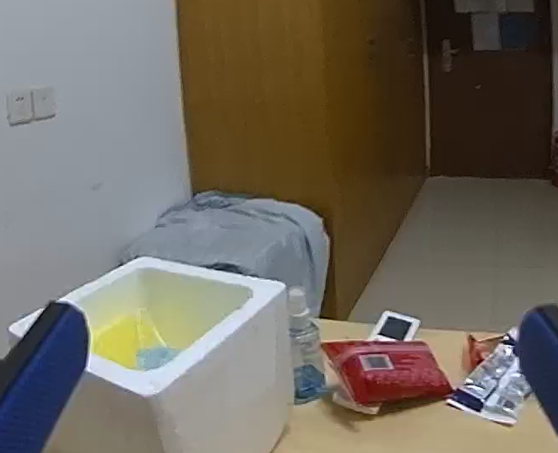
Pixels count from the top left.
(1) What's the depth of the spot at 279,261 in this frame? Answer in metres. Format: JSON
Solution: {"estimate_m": 1.628}
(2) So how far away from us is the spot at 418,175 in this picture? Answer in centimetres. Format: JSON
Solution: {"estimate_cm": 362.2}
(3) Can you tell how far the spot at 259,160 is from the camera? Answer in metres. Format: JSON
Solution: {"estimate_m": 1.912}
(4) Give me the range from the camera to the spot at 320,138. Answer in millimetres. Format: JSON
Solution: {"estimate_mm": 1785}
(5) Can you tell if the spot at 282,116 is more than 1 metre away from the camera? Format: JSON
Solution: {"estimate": true}
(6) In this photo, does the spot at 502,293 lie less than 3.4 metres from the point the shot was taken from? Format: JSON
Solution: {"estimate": true}
